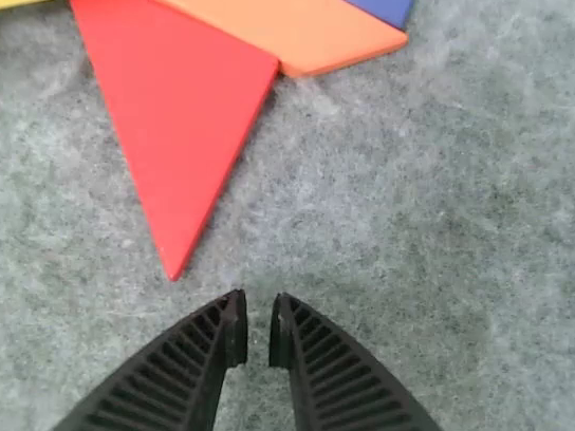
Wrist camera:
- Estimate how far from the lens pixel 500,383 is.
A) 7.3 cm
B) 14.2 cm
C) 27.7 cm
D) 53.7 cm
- B
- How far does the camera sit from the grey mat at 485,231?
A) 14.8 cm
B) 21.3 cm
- A
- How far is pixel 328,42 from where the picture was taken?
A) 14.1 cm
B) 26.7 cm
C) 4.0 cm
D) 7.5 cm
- A
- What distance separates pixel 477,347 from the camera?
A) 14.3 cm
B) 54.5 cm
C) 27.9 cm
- A
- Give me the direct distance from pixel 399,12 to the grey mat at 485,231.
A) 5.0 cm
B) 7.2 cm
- B
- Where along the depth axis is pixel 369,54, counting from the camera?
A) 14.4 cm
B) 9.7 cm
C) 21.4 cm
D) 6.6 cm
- A
